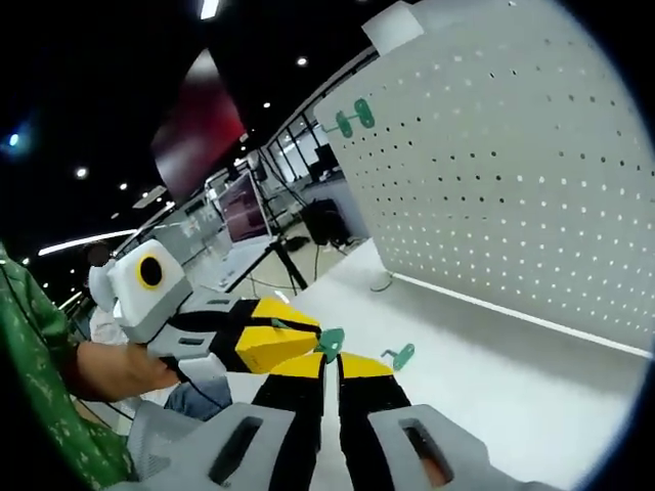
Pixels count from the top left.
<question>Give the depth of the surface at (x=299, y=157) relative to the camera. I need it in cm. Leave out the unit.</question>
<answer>513.6</answer>
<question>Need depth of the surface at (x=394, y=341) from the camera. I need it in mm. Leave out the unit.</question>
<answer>312</answer>
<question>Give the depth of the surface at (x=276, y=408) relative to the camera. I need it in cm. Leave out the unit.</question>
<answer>5.5</answer>
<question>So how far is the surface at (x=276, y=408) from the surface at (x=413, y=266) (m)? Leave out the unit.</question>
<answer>0.364</answer>
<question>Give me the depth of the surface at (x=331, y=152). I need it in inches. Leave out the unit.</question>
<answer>103.9</answer>
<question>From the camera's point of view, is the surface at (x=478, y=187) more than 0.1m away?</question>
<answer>Yes</answer>
